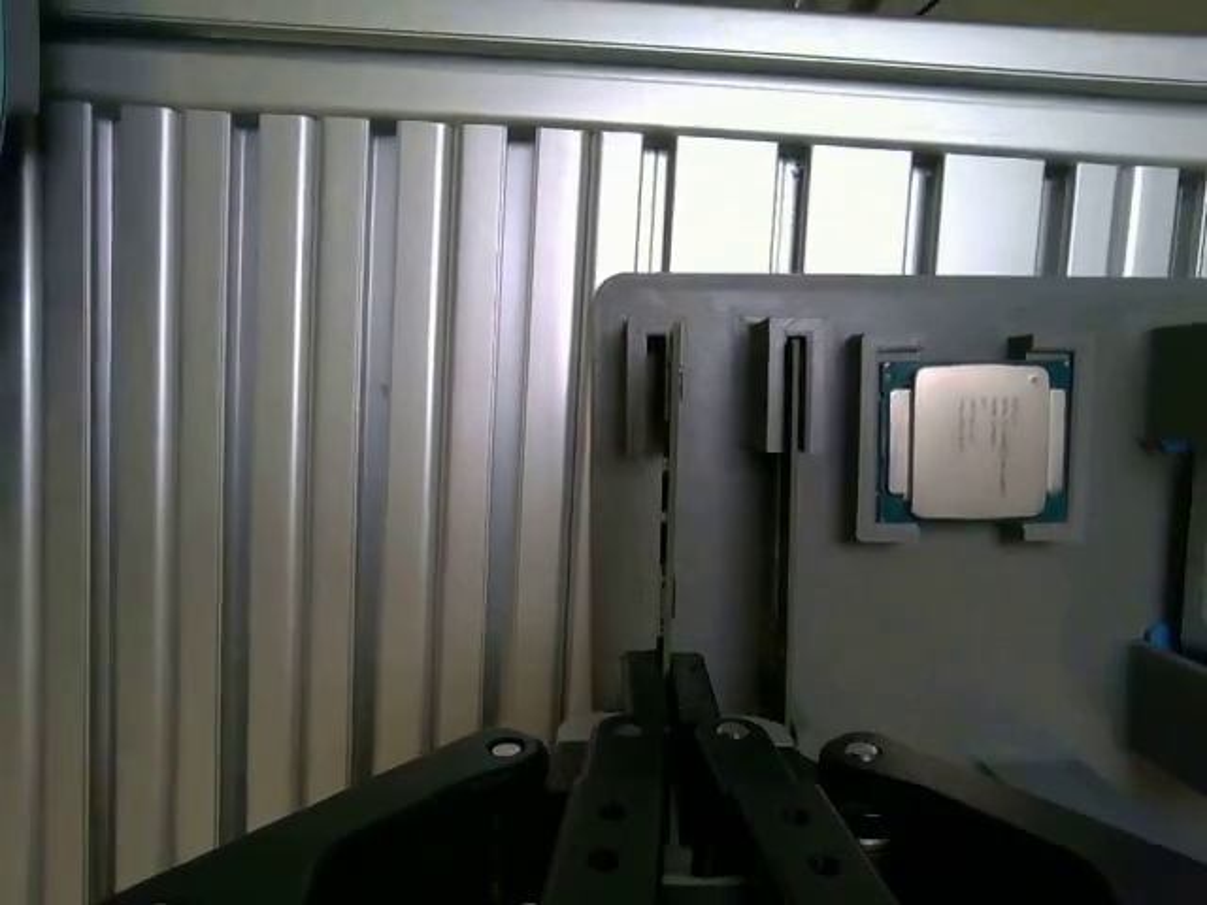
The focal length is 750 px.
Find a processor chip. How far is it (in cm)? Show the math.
Pixel: (983, 415)
Edge pixels: (979, 364), (979, 519)
Apparent size = 519 - 364 = 155 px
Real size ≈ 4.2 cm
Distance from the camera = focal length × real size / apparent size = 750 × 4.2 / 155 = 20.3 cm
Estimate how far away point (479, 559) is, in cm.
22.1
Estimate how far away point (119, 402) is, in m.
0.218
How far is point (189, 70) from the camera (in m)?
0.210
